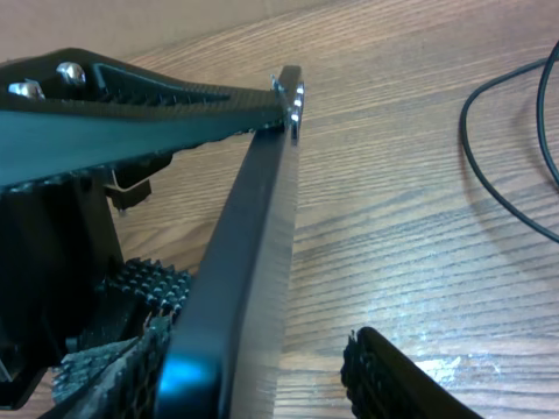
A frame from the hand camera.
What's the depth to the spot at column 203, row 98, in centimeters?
9.7 centimeters

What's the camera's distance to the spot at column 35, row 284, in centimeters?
11.9 centimeters

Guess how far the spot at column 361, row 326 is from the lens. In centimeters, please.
28.3 centimeters

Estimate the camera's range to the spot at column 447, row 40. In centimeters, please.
37.2 centimeters

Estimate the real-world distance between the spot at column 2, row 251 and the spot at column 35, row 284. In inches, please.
0.8 inches

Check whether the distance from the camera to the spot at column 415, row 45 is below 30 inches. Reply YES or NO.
YES

